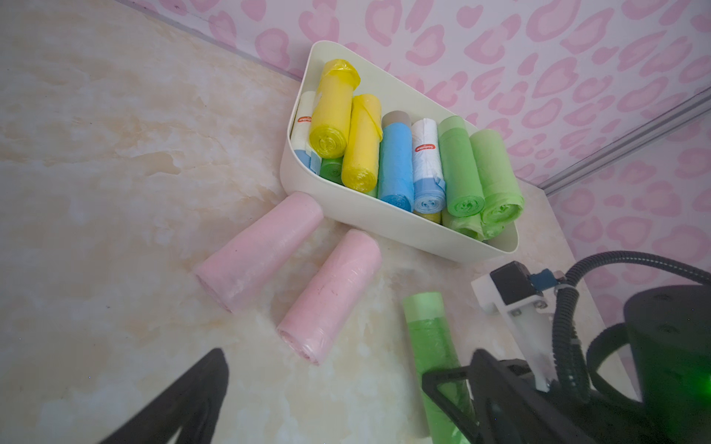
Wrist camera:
Lateral offset, tool tip to the pale green roll at (502,211)?

Right by 20.6 cm.

The blue roll at (396,188) on the left side of the tool? Return a boolean.

False

How far laterally do the gripper fingers have to travel to be aligned with the storage box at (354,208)?

Right by 0.8 cm.

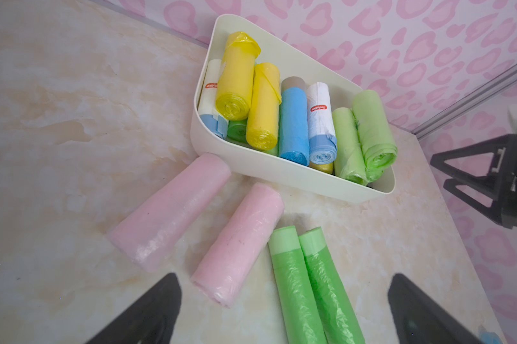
Lateral offset, tool tip to the pale green roll at (379,150)?

Right by 14.5 cm.

The storage box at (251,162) on the left side of the tool? Return a boolean.

True

How far laterally do the gripper fingers have to travel to be aligned with the blue roll at (294,148)?

Right by 1.4 cm.

